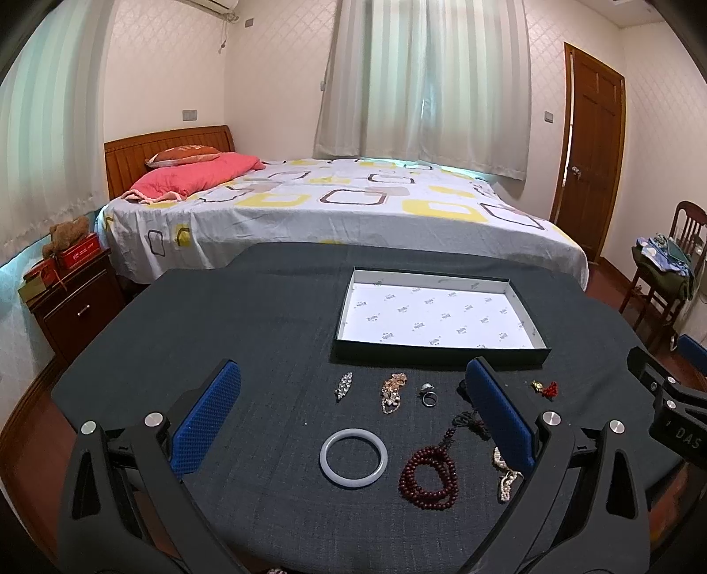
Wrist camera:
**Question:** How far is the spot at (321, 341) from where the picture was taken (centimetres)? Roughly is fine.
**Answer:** approximately 40 cm

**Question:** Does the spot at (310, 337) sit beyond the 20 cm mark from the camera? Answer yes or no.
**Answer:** yes

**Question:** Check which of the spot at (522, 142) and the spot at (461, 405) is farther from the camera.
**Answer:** the spot at (522, 142)

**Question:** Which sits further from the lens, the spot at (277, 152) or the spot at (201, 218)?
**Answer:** the spot at (277, 152)

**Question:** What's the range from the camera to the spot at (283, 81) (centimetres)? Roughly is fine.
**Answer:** approximately 170 cm

